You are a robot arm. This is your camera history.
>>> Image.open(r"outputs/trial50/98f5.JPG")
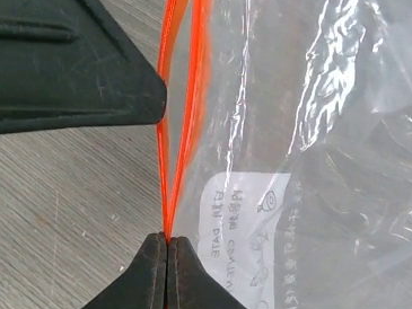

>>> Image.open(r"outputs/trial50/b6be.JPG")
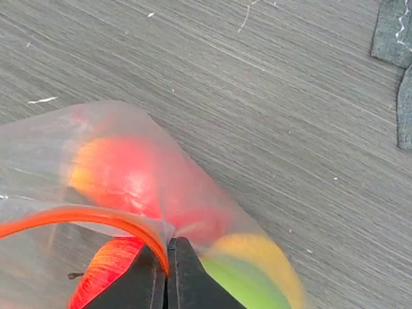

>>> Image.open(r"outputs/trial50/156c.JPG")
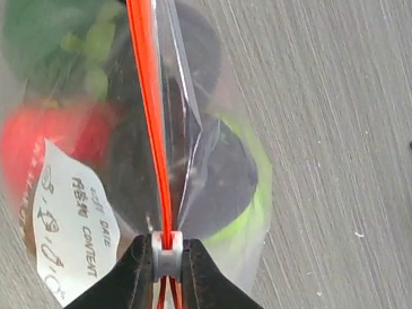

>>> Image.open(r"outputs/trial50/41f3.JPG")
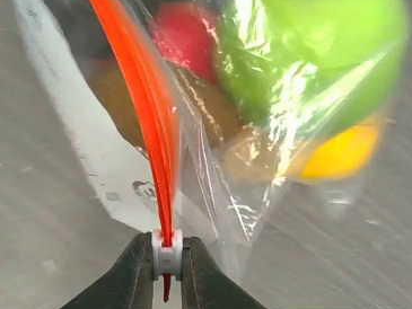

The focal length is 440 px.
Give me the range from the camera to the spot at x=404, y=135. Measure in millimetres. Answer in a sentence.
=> Measured from the camera, the spot at x=404, y=135 is 329 mm away.
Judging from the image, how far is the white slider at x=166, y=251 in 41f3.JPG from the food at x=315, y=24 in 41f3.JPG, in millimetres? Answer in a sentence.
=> The Euclidean distance from the white slider at x=166, y=251 in 41f3.JPG to the food at x=315, y=24 in 41f3.JPG measures 114 mm.
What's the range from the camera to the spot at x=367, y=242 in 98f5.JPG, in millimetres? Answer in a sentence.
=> The depth of the spot at x=367, y=242 in 98f5.JPG is 281 mm.
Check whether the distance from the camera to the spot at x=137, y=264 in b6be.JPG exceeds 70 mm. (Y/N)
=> Y.
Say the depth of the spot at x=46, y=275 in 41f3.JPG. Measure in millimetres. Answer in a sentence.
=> The z-distance from the camera to the spot at x=46, y=275 in 41f3.JPG is 255 mm.
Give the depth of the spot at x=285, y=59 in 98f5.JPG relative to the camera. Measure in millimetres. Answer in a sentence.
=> The distance from the camera to the spot at x=285, y=59 in 98f5.JPG is 322 mm.
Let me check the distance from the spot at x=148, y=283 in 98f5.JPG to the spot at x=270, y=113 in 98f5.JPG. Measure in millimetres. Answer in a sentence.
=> The 3D distance between the spot at x=148, y=283 in 98f5.JPG and the spot at x=270, y=113 in 98f5.JPG comes to 227 mm.
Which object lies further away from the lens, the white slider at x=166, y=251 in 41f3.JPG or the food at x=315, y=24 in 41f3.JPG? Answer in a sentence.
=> Checking the white slider at x=166, y=251 in 41f3.JPG against the food at x=315, y=24 in 41f3.JPG, the farther from the camera turns out to be the food.
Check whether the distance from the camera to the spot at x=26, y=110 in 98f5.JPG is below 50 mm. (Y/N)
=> N.
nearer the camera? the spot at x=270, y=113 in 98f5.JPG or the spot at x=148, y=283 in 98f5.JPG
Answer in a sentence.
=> Between the spot at x=270, y=113 in 98f5.JPG and the spot at x=148, y=283 in 98f5.JPG, the one that comes first in depth is the spot at x=148, y=283 in 98f5.JPG.
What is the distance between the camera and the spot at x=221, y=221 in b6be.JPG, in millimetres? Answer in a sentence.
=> The scene depth at the spot at x=221, y=221 in b6be.JPG is 338 mm.
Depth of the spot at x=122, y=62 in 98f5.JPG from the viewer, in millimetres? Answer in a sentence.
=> The distance from the camera to the spot at x=122, y=62 in 98f5.JPG is 123 mm.
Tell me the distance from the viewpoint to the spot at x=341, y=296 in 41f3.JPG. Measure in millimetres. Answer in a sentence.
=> From where the picture was taken, the spot at x=341, y=296 in 41f3.JPG is about 298 mm away.
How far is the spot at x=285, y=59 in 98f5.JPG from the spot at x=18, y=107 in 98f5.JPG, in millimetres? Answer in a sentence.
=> Between the spot at x=285, y=59 in 98f5.JPG and the spot at x=18, y=107 in 98f5.JPG, the distance is 242 mm.
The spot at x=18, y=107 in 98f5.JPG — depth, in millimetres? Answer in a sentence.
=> The scene depth at the spot at x=18, y=107 in 98f5.JPG is 110 mm.
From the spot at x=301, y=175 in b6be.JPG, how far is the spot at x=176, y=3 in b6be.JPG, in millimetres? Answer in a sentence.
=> The direct distance between the spot at x=301, y=175 in b6be.JPG and the spot at x=176, y=3 in b6be.JPG works out to 190 mm.
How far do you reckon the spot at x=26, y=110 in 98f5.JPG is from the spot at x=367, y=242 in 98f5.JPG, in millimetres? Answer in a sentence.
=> The distance separating the spot at x=26, y=110 in 98f5.JPG and the spot at x=367, y=242 in 98f5.JPG is roughly 234 mm.
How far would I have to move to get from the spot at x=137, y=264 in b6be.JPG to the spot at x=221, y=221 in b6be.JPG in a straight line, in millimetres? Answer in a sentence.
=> The spot at x=137, y=264 in b6be.JPG and the spot at x=221, y=221 in b6be.JPG sit about 230 mm from each other.
